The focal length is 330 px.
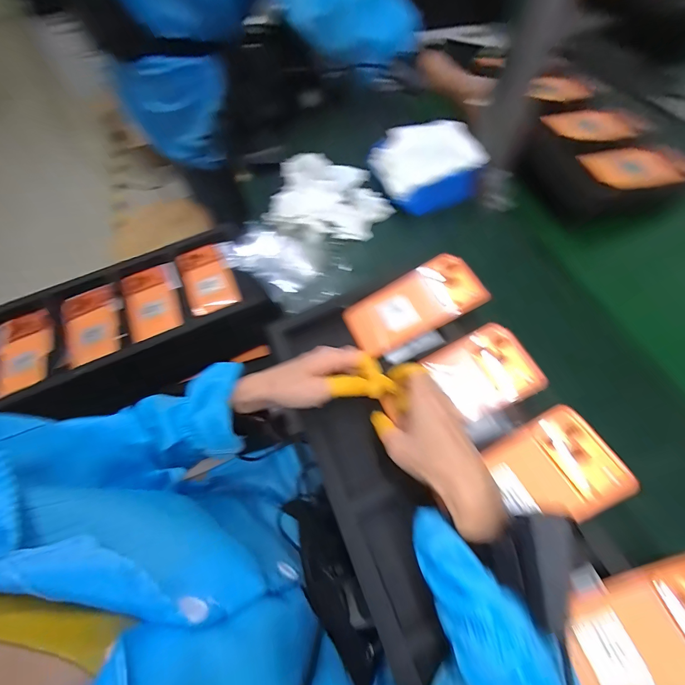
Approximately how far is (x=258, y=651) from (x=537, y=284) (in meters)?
0.764

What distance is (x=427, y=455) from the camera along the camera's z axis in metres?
0.284

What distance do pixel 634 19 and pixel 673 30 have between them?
0.090m

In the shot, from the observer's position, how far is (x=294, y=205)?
23.14 inches

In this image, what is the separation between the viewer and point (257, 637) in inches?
8.63

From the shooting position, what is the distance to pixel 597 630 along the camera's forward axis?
265mm

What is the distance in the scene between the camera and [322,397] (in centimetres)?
33.5

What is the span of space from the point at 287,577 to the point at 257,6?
3.397 ft

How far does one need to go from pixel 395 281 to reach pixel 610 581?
14.18 inches

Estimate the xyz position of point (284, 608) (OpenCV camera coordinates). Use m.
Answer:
(-0.044, 0.202, 0.253)

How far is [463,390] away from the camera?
36.9cm

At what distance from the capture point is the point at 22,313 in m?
0.580

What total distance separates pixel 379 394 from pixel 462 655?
209 mm

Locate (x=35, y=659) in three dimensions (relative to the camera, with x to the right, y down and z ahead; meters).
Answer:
(-0.140, 0.144, 0.152)

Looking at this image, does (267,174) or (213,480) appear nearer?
(213,480)

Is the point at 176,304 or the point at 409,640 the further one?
the point at 176,304

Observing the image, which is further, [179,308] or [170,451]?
[179,308]

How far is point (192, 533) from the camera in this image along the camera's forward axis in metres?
0.253

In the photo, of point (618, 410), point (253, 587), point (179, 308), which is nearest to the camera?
point (253, 587)

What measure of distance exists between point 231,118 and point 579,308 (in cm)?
82.5

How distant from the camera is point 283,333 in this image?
451 millimetres

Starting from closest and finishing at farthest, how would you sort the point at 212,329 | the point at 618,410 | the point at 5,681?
the point at 5,681 → the point at 618,410 → the point at 212,329

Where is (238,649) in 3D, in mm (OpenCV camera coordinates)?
(-64, 189, 206)
